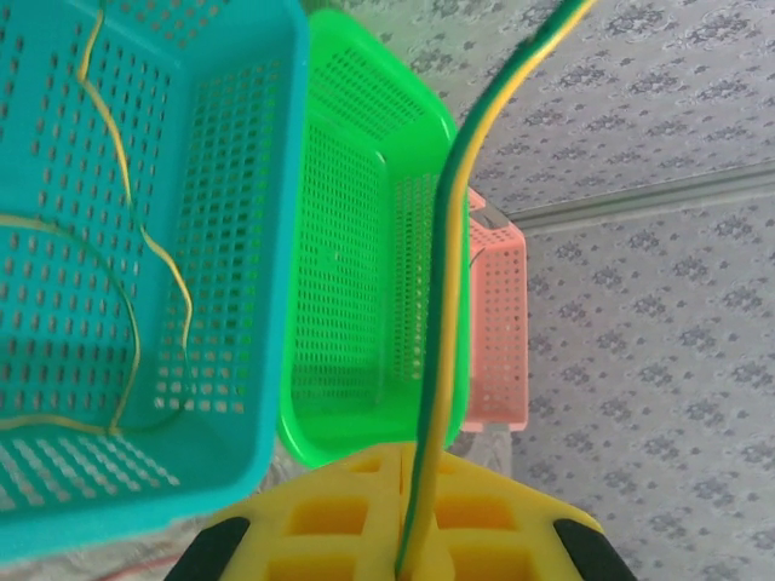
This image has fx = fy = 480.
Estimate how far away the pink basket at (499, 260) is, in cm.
68.6
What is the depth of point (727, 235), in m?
0.756
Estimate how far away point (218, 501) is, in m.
0.255
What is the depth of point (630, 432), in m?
0.787
